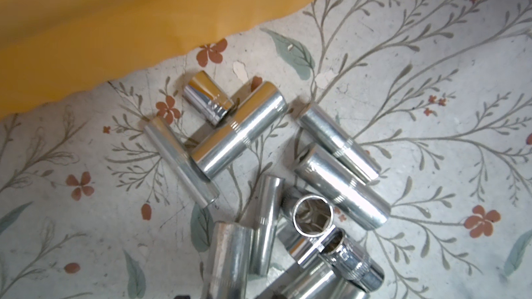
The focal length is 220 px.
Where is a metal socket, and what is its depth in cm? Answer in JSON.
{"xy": [203, 190], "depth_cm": 11.2}
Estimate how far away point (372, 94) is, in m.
0.113
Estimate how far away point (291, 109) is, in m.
0.114
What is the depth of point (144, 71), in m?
0.111
